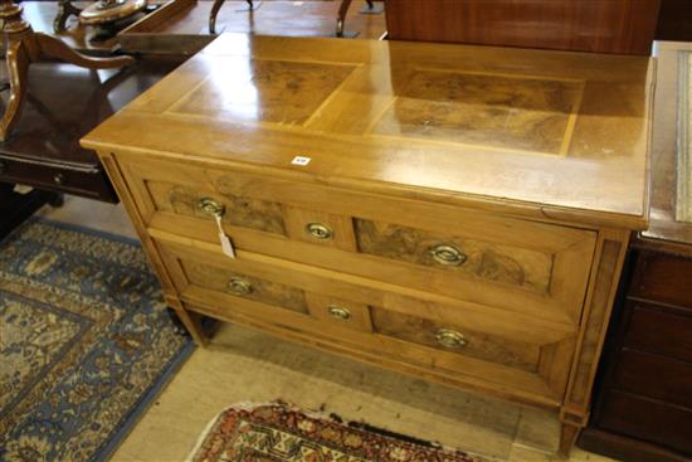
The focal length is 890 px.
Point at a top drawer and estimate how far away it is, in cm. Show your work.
Pixel: (375, 237)
Opposite edges: (126, 180), (586, 278)
Apparent size = √((586 − 126)² + (278 − 180)²) = 470 px
Physical size ≈ 94.1 cm
Depth = focal length × physical size ÷ apparent size = 890 × 94.1 ÷ 470 = 178.2 cm
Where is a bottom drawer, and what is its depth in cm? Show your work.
Pixel: (369, 321)
Opposite edges: (165, 261), (565, 378)
Apparent size = √((565 − 165)² + (378 − 261)²) = 417 px
Physical size ≈ 93.9 cm
Depth = focal length × physical size ÷ apparent size = 890 × 93.9 ÷ 417 = 200.4 cm
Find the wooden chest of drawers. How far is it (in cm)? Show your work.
Pixel: (395, 202)
Opposite edges: (83, 141), (642, 227)
Apparent size = √((642 − 83)² + (227 − 141)²) = 566 px
Physical size ≈ 115.9 cm
Depth = focal length × physical size ÷ apparent size = 890 × 115.9 ÷ 566 = 182.2 cm
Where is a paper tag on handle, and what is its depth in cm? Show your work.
Pixel: (224, 239)
Opposite edges: (215, 215), (232, 257)
Apparent size = √((232 − 215)² + (257 − 215)²) = 45 px
Physical size ≈ 10.0 cm
Depth = focal length × physical size ÷ apparent size = 890 × 10.0 ÷ 45 = 197.8 cm
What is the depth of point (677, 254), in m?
1.585
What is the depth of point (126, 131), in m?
1.911
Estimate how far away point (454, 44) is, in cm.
203.0
